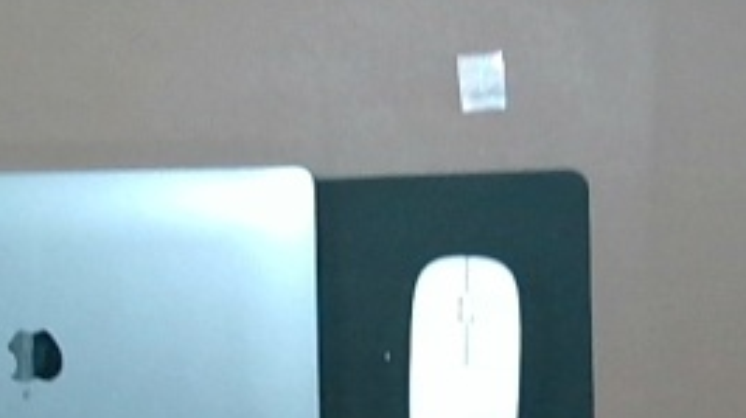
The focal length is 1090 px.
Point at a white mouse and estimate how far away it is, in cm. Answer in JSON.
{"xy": [464, 295], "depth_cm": 58.6}
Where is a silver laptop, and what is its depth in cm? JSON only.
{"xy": [29, 360], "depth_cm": 58.7}
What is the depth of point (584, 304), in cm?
58.5
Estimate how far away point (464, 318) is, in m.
0.587
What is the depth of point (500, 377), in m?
0.588
